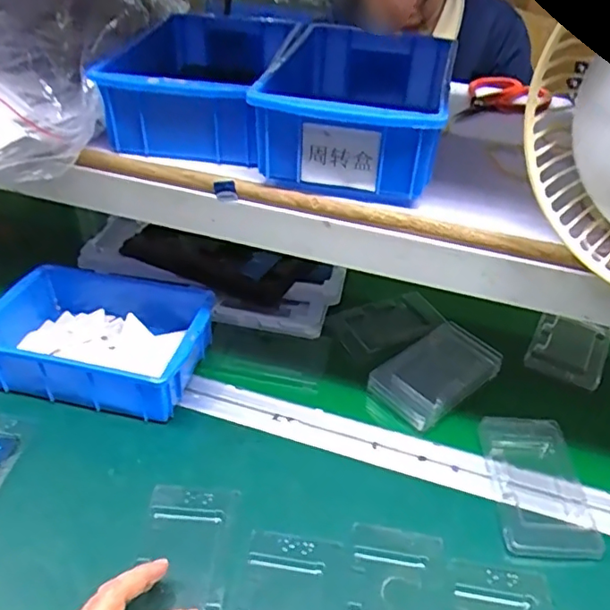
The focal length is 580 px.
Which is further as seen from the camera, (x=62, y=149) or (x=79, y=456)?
(x=79, y=456)

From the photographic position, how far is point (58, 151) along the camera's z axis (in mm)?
440

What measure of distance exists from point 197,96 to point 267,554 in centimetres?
34.1

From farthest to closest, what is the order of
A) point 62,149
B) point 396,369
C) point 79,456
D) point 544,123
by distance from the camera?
point 396,369 > point 79,456 > point 62,149 > point 544,123

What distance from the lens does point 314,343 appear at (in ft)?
2.058

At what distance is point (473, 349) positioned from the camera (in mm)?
591

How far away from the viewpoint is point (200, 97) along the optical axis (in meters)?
0.403

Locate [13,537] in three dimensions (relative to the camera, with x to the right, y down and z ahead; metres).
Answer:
(-0.229, 0.184, 0.455)

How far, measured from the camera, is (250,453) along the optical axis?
517 millimetres

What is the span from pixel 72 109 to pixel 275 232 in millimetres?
171

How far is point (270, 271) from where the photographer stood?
0.669 m

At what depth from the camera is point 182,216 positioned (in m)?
0.472

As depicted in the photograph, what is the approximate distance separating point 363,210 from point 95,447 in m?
0.315

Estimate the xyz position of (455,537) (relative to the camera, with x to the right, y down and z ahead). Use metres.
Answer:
(0.119, 0.184, 0.457)

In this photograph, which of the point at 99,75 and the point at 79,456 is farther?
the point at 79,456

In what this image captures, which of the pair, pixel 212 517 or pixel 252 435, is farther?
pixel 252 435

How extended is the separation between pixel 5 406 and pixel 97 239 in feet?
0.842

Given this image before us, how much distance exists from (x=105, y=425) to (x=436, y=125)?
385mm

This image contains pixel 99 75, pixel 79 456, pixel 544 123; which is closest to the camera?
pixel 544 123

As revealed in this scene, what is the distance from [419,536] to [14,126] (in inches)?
18.23

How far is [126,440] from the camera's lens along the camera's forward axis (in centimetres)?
51.7

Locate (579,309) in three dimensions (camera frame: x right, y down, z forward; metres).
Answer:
(0.193, 0.003, 0.406)

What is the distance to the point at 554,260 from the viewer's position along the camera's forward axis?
391mm
